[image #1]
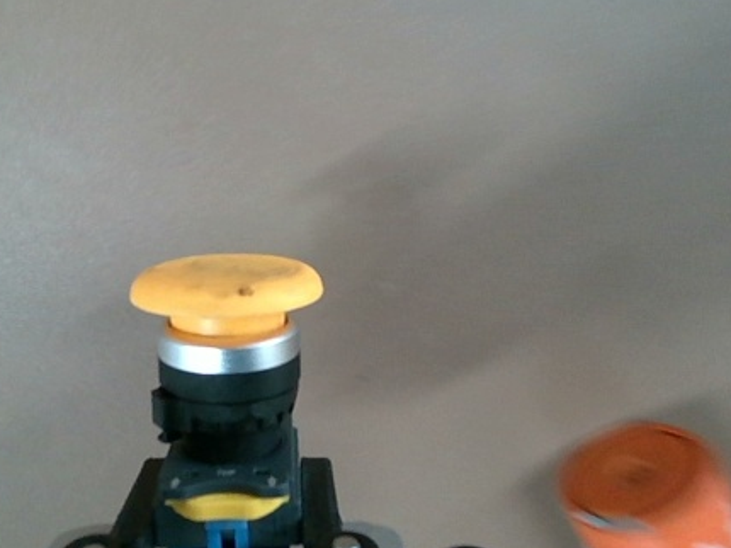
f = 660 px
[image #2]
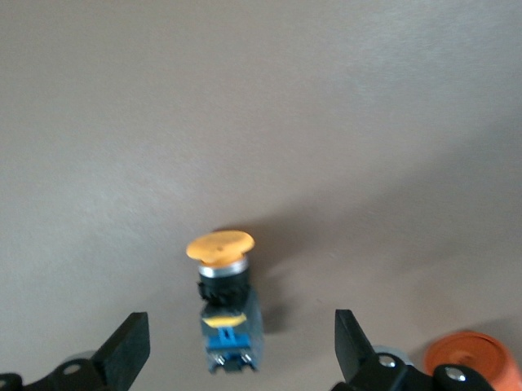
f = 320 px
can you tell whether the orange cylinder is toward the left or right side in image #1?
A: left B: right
B
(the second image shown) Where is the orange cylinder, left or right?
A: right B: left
A
